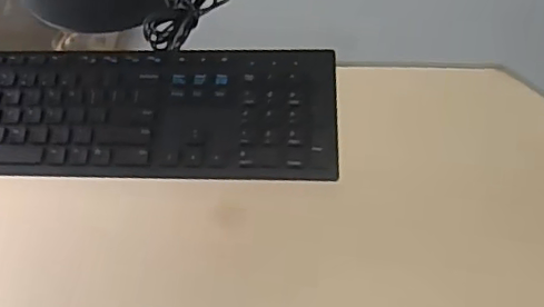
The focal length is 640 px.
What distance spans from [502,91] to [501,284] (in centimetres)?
25.7

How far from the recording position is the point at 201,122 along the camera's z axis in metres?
0.532

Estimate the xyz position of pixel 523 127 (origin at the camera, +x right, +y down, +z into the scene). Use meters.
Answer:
(0.329, -0.035, 0.866)

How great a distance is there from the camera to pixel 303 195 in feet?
2.975

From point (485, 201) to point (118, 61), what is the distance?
21.86 inches

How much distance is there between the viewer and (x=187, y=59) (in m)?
0.564

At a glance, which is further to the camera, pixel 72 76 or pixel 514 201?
pixel 514 201

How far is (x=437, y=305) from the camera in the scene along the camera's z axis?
916mm

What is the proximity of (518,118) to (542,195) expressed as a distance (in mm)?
105

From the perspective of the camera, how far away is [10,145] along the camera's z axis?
20.90 inches

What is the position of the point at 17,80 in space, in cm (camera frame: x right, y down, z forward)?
(-22.8, -6.5, 56.3)

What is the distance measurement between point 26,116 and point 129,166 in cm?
10.8

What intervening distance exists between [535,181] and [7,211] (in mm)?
709

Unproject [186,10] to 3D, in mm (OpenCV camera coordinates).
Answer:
(-80, -134, 595)

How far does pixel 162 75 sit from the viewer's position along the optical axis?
1.827ft

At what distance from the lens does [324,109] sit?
537 millimetres

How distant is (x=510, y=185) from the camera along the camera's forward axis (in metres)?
0.881

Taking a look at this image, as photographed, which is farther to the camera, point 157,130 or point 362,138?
point 362,138

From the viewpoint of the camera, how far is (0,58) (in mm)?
575

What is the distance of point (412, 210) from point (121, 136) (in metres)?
0.502

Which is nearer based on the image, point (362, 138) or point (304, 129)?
point (304, 129)
